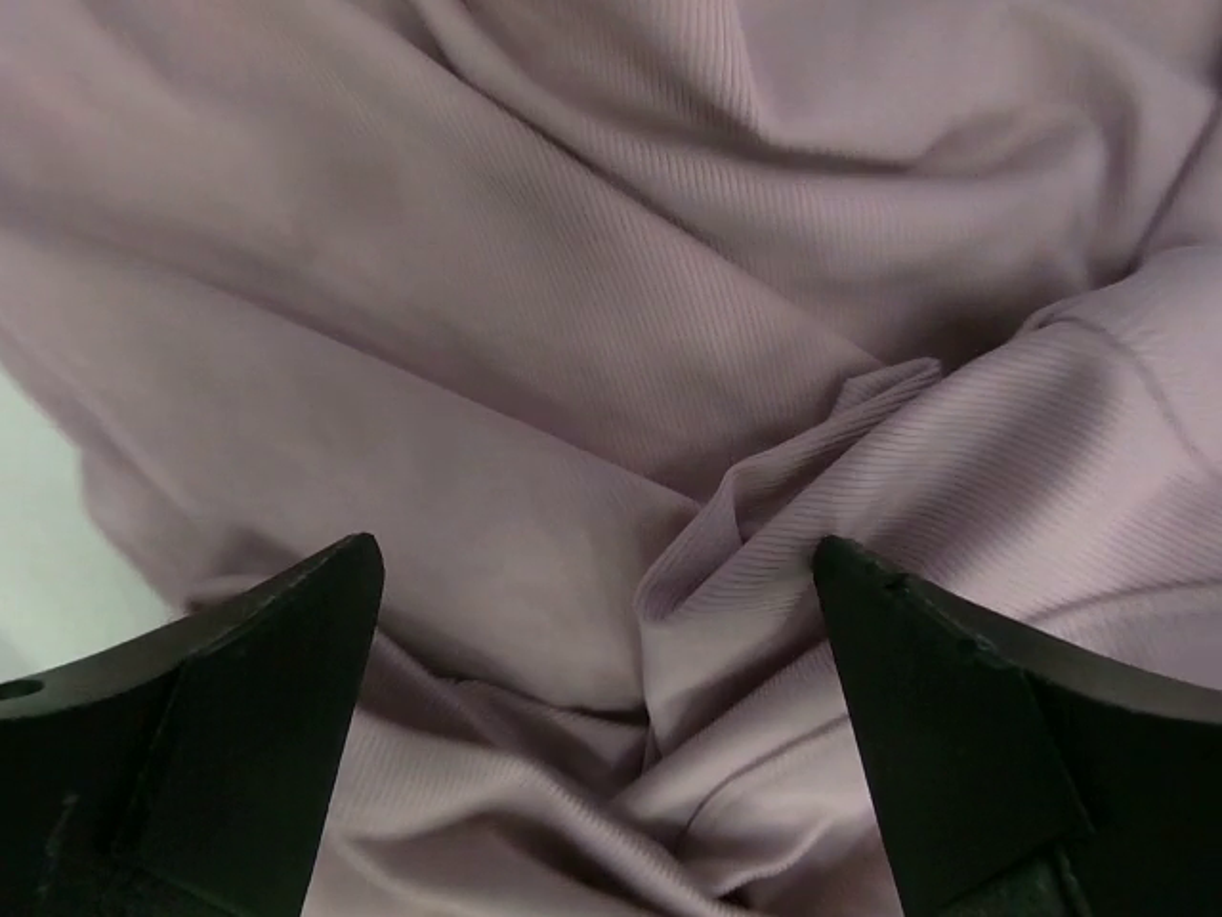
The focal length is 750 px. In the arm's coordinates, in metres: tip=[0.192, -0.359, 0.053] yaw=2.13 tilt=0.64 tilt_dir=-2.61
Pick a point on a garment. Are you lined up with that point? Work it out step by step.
Garment: pixel (600, 304)
Going straight down, the gripper lands at: (603, 520)
Gap right in the picture ~ -0.001 m
Gap up in the picture ~ 0.050 m
Picture right, in the arm's axes = (cos(yaw), sin(yaw)) = (cos(2.13), sin(2.13)) = (-0.531, 0.848)
Picture up, in the arm's axes = (-sin(yaw), cos(yaw)) = (-0.848, -0.531)
Move = gap right * picture right + gap up * picture up = -0.001 * (-0.531, 0.848) + 0.050 * (-0.848, -0.531) = (-0.042, -0.027) m
Goal = tip + move = (0.192, -0.359) + (-0.042, -0.027) = (0.150, -0.386) m
Length of the move = sqrt((-0.042)**2 + (-0.027)**2) = 0.050 m
Lined up (within 0.02 m)? 0.050 >= 0.02, so no
